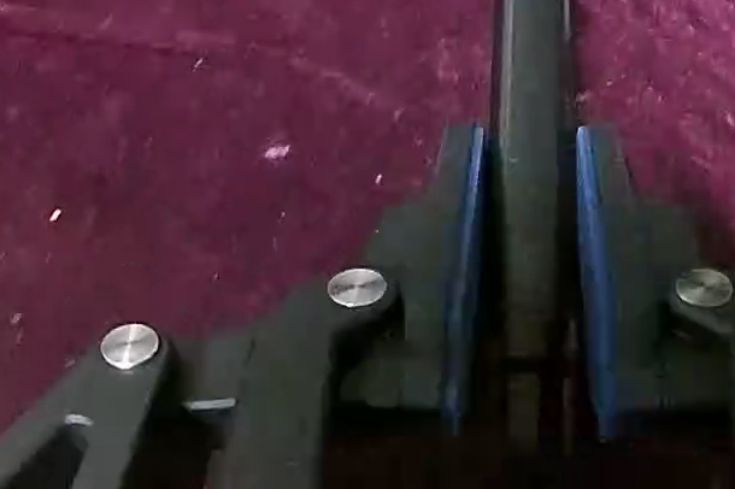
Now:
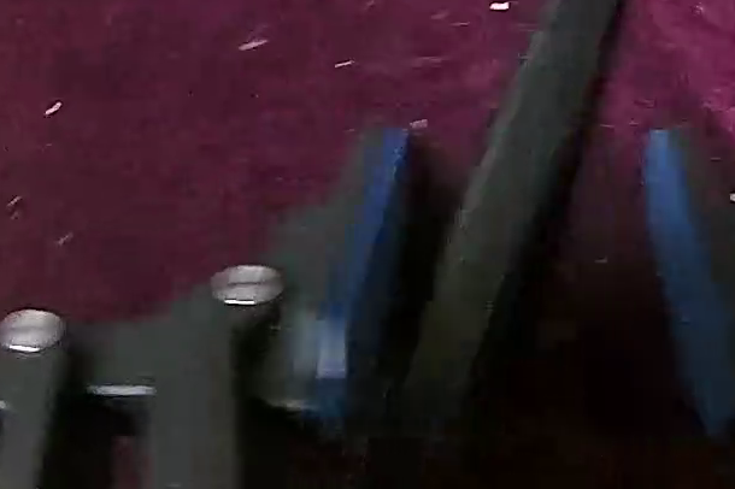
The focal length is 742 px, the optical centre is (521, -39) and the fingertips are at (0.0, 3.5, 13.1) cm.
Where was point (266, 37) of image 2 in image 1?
[286, 147]
